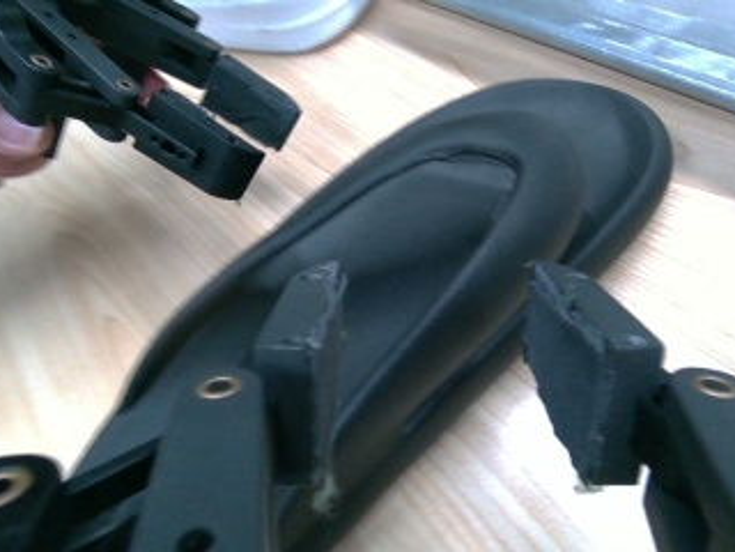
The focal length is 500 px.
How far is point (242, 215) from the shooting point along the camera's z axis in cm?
26.0

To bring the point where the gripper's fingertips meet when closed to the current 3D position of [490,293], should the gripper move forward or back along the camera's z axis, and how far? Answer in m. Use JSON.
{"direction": "forward", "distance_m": 0.024}

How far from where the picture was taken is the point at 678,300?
167 millimetres

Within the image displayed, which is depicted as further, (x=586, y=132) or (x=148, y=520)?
(x=586, y=132)

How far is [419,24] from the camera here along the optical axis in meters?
0.301

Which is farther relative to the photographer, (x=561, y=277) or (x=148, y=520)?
(x=561, y=277)

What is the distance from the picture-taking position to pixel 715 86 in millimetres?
202

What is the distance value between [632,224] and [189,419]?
0.164 meters

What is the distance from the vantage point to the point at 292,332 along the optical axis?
0.074 meters

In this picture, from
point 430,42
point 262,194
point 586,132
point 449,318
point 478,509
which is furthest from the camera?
point 430,42

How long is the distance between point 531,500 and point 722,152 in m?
0.155

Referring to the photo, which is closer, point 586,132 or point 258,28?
point 586,132

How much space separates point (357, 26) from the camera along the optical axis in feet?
1.051

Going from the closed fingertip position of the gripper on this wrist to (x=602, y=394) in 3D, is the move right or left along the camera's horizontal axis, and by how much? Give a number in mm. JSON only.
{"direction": "right", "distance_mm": 19}

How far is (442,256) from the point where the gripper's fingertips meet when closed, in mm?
54

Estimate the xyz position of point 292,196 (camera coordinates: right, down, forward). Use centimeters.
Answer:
(-3.7, -4.0, 25.5)

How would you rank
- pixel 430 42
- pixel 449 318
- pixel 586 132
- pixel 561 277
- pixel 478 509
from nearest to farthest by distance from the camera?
pixel 561 277 → pixel 449 318 → pixel 478 509 → pixel 586 132 → pixel 430 42

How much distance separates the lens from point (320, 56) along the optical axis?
31.5 cm

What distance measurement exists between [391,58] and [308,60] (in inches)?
2.25

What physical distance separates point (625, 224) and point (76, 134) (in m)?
0.356

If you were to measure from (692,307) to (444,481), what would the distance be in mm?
103

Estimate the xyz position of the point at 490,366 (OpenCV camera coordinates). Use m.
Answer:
(0.040, 0.029, 0.159)

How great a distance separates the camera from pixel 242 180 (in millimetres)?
185

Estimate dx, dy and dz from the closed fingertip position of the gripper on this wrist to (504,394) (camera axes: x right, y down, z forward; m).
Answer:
(0.032, 0.034, 0.058)

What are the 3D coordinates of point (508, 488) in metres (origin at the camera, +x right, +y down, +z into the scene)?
(0.044, 0.067, 0.154)

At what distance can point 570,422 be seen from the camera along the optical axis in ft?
0.267

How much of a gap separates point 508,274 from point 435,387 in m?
0.039
